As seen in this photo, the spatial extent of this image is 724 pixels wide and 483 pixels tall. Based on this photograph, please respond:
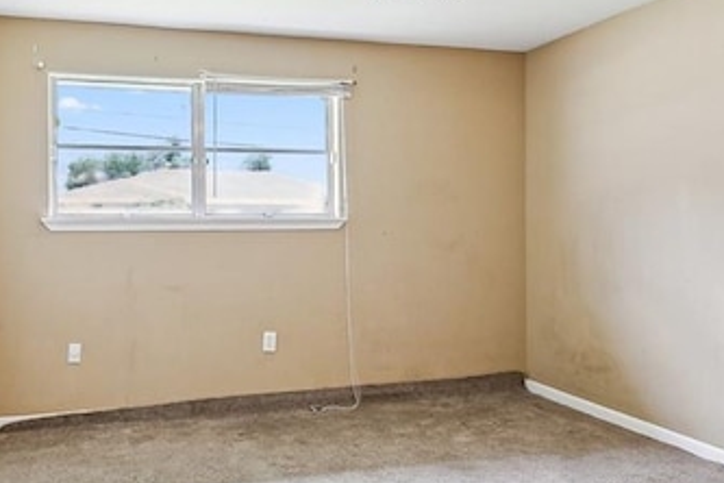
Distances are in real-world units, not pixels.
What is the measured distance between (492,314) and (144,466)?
98.4 inches

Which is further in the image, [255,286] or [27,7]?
[255,286]

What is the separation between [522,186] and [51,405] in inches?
128

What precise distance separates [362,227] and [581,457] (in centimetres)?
175

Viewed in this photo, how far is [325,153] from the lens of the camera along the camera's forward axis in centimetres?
421

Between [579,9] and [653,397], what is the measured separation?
6.72 feet

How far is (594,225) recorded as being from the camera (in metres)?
4.11

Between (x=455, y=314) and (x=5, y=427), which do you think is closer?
(x=5, y=427)

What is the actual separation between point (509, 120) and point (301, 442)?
2.53 metres

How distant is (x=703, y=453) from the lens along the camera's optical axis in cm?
342

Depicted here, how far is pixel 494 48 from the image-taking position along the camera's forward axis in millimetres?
4534

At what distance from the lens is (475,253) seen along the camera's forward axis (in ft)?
15.0

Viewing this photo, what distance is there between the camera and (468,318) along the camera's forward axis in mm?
4562

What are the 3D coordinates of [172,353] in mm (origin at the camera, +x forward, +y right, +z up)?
(3795, -1092, -642)

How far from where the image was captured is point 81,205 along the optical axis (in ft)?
12.0

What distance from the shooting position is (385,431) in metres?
3.66

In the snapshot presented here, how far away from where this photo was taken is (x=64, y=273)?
11.7 ft

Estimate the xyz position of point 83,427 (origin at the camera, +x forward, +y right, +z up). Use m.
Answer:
(3.52, -1.50, -1.00)

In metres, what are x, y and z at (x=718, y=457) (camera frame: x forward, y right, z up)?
(3.35, 1.59, -0.98)

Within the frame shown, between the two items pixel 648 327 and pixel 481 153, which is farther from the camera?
pixel 481 153

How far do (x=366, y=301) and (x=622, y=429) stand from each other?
155 cm
